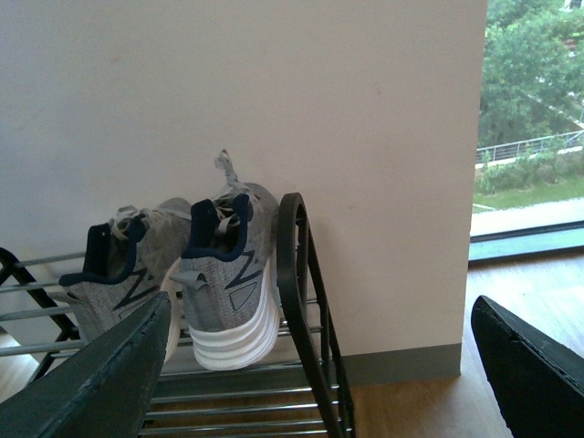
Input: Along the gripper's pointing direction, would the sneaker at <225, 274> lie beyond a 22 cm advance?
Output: No.
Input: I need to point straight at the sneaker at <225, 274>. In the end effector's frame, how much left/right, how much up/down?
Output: It's 63 mm left and 116 mm down in the gripper's frame.
